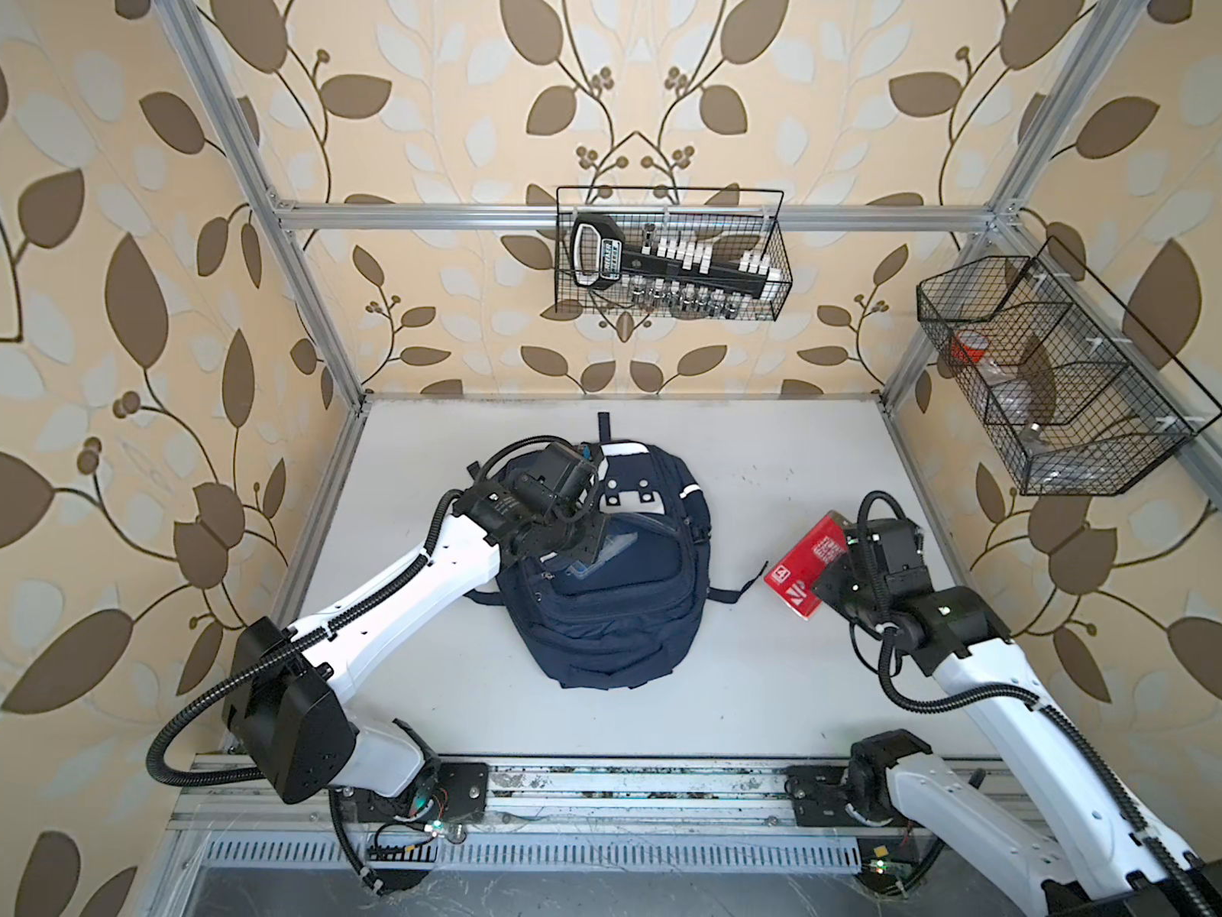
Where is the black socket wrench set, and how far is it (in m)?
(648, 266), 0.865 m
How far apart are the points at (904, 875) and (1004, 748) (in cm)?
36.2
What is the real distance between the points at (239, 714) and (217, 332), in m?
0.62
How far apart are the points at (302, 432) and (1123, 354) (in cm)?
126.5
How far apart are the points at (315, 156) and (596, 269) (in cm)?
47.5
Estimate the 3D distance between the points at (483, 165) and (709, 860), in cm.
103.4
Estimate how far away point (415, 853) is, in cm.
73.8
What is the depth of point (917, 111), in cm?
82.8
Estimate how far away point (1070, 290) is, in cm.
78.4
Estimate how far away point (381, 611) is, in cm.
45.8
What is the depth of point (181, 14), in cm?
72.3
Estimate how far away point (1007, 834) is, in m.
0.51
